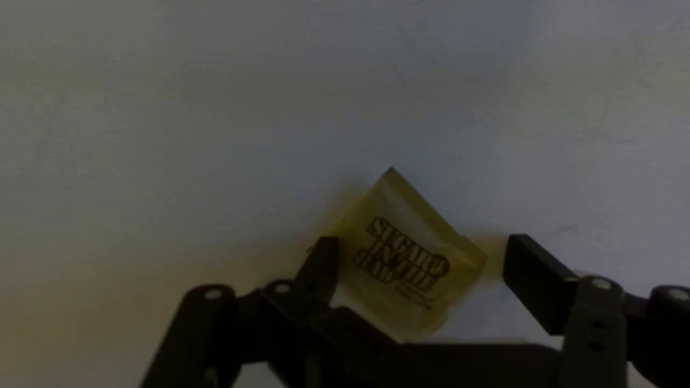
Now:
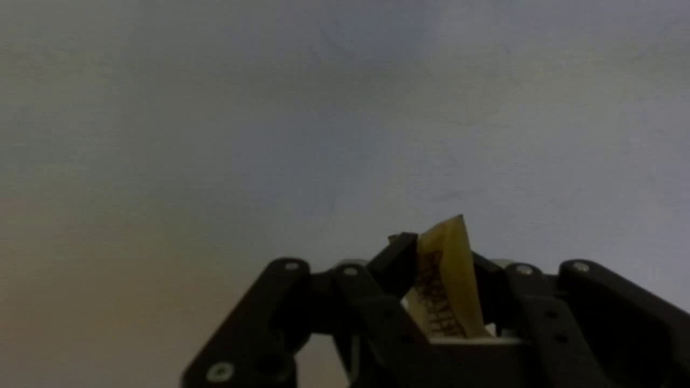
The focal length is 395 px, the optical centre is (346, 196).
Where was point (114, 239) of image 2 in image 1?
[150, 304]
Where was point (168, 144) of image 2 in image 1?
[214, 186]
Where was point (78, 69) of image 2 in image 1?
[101, 99]
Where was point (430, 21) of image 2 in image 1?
[540, 15]
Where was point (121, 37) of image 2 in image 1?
[152, 57]
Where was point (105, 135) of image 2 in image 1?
[136, 179]
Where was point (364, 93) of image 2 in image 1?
[456, 111]
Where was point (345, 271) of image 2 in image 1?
on the gripper
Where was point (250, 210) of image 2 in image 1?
hidden
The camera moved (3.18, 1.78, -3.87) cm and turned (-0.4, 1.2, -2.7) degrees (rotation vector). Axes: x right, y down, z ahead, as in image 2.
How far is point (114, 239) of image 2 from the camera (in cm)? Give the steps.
In image 1: (150, 304)
Lens distortion: small
With the camera's turn undone = (150, 304) rotated by (0.4, -1.2, 2.7) degrees = (135, 293)
Parallax in y = 293 - 239 = 54 px
Pixels from centre = 293 - 196 = 97 px
Depth = (focal length * move down - pixels from centre * move ahead) / parallax = (395 * 1.78 - 97 * (-3.87)) / 54 = (703.1 - (-375.39)) / 54 = 1078.49 / 54 = 20.0 cm
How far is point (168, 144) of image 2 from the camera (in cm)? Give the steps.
In image 1: (214, 186)
Lens distortion: small
With the camera's turn undone = (214, 186) rotated by (0.4, -1.2, 2.7) degrees = (205, 177)
Parallax in x = 205 - 168 = 37 px
Pixels from centre = 205 - 346 = -141 px
Depth = (focal length * move right - pixels from centre * move ahead) / parallax = (395 * 3.18 - (-141) * (-3.87)) / 37 = (1256.1 - 545.67) / 37 = 710.43 / 37 = 19.2 cm
